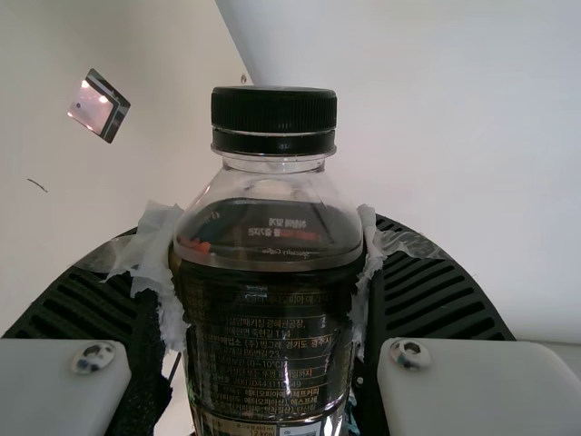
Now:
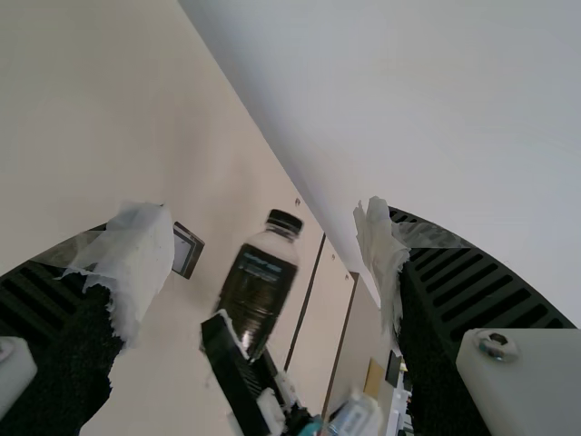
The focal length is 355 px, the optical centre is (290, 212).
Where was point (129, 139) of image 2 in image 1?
out of view
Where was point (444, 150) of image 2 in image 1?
[407, 27]
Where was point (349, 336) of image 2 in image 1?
hidden
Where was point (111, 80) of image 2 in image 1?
out of view
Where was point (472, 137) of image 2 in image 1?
[440, 14]
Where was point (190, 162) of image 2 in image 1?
out of view
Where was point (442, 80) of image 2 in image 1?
out of view
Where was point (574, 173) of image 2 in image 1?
[526, 71]
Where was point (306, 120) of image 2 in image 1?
out of view
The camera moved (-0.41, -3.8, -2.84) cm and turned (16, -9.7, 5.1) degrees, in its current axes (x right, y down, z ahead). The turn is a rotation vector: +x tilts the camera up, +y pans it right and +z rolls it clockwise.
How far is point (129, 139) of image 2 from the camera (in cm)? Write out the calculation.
In image 1: out of view, so can't triangulate
Depth ≈ 35.4 cm
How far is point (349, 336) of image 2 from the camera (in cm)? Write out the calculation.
In image 1: hidden, so can't triangulate
Depth ≈ 110.1 cm
